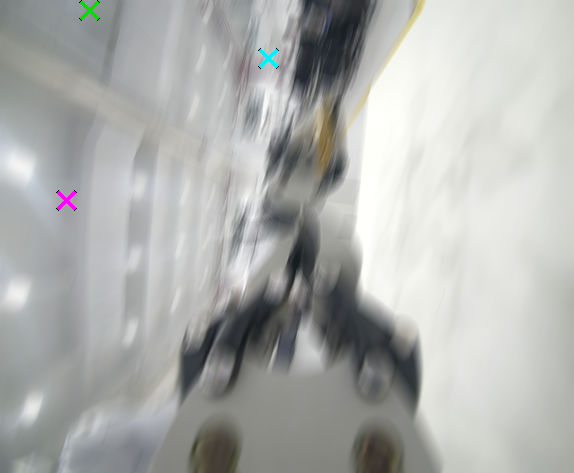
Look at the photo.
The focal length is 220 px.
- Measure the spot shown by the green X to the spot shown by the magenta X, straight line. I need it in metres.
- approximately 2.55 m
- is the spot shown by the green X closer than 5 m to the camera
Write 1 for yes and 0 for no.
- 1
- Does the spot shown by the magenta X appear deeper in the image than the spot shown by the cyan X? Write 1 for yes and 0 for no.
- 0
